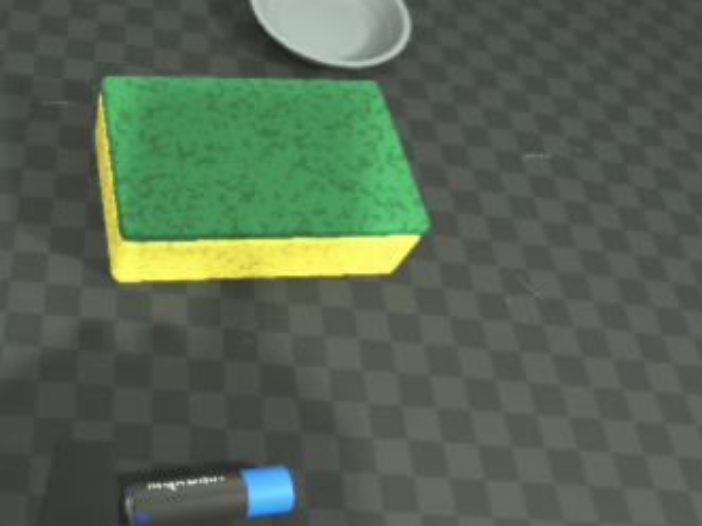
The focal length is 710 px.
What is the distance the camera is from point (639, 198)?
373 mm

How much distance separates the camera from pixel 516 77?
1.293 ft

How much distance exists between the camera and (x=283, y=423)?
9.49 inches

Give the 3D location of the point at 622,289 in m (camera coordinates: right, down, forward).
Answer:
(0.103, 0.013, 0.337)

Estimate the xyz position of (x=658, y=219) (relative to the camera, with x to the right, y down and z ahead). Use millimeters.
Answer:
(125, -16, 370)

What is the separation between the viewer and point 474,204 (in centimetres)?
33.4

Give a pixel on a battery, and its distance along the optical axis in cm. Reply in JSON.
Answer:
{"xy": [208, 497], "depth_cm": 20.2}

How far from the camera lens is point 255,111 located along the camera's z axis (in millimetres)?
274

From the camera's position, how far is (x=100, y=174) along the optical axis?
264 millimetres

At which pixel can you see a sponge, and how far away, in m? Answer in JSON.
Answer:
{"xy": [251, 179], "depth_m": 0.254}

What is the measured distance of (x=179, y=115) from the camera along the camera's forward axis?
10.19 inches

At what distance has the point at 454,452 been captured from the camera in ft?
0.86
